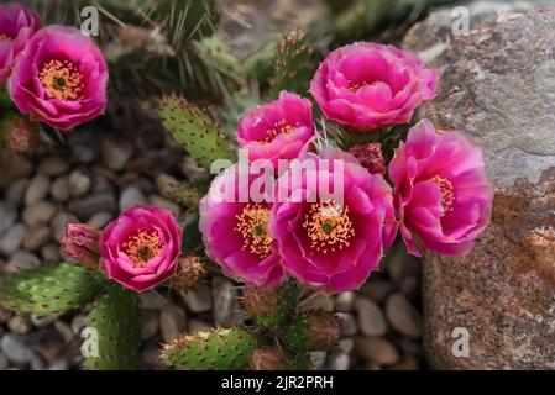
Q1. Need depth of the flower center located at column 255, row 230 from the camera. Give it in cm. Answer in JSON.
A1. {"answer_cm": 68.3}

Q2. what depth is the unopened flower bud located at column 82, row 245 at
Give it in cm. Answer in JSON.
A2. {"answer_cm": 72.7}

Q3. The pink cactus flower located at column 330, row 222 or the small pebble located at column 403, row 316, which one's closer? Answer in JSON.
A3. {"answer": "pink cactus flower"}

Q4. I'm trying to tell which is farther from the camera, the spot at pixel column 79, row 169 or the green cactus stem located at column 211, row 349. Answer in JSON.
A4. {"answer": "spot at pixel column 79, row 169"}

